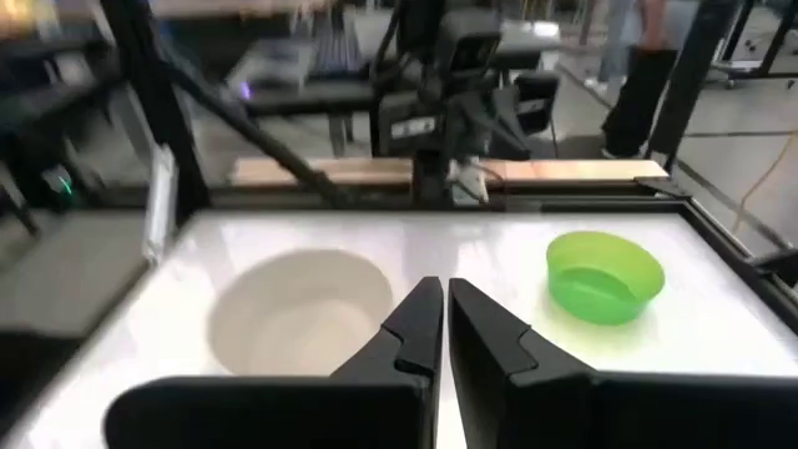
Query: What planar nudge makes the fingers point straight at the beige-grey bowl at (301, 326)? Measure in centimetres. Tell me briefly.
Result: I'd say 11.0 cm left and 18.2 cm down.
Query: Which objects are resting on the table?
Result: A green bowl and a beige-grey bowl
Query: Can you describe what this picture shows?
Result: A black gripper points toward a white table holding a pale bowl and a green bowl, with a blurry workshop-like room behind.
Query: The beige-grey bowl at (301, 326): how far in front of the fingers, along the direction the hand points? Measure in centimetres. Tell me briefly.
Result: Still 25.0 cm.
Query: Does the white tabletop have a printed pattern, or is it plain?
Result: The white tabletop looks plain, with no printed pattern.
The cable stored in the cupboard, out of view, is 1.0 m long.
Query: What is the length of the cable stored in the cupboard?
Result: 1.0 m
